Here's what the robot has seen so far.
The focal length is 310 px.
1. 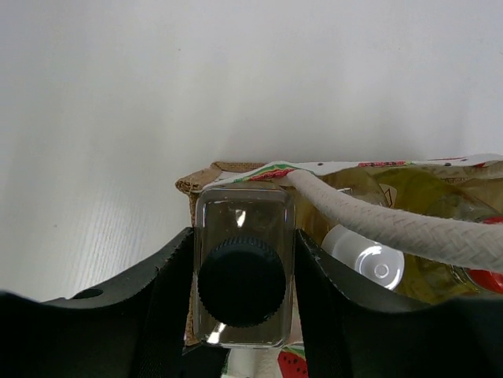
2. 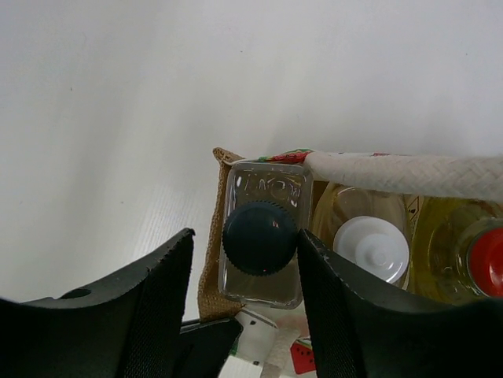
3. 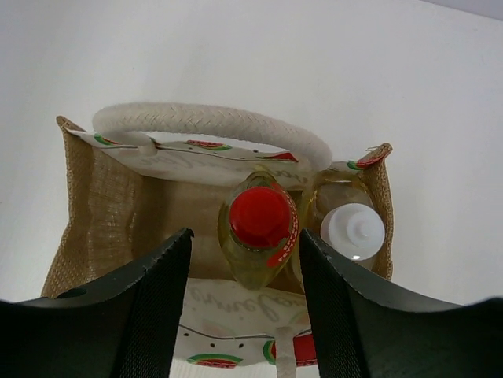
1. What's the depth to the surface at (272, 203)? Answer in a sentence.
The camera is separated from the surface at (272, 203) by 140 mm.
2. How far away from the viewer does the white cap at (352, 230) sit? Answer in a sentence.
The white cap at (352, 230) appears at a camera distance of 157 mm.
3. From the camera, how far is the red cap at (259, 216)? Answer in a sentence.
The red cap at (259, 216) appears at a camera distance of 139 mm.
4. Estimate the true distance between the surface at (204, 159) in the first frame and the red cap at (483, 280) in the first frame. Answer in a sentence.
The direct distance between the surface at (204, 159) in the first frame and the red cap at (483, 280) in the first frame works out to 241 mm.
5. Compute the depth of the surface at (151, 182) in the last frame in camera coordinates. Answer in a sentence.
Along the camera's viewing axis, the surface at (151, 182) in the last frame is 337 mm out.
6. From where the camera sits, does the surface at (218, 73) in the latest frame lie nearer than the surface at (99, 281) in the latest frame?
No.
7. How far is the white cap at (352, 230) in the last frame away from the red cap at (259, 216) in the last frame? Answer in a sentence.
The white cap at (352, 230) in the last frame and the red cap at (259, 216) in the last frame are 52 mm apart.
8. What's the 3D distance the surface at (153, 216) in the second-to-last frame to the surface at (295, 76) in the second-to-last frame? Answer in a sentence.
The surface at (153, 216) in the second-to-last frame and the surface at (295, 76) in the second-to-last frame are 218 mm apart.
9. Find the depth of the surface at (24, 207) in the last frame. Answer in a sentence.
The estimated depth of the surface at (24, 207) in the last frame from the camera is 339 mm.
